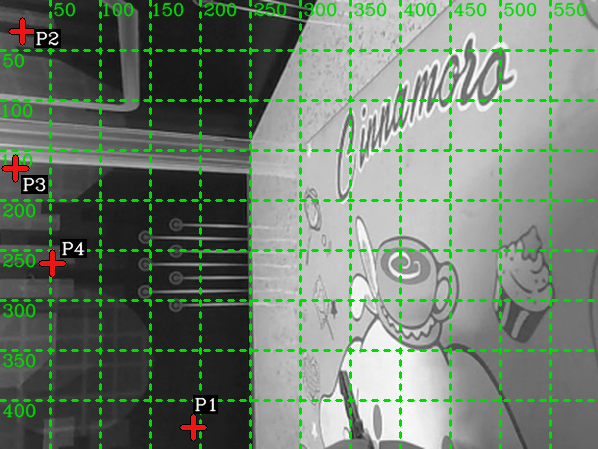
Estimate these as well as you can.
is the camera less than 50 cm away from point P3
No.
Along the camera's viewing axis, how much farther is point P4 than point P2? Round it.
19 cm.
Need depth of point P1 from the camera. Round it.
76 cm.
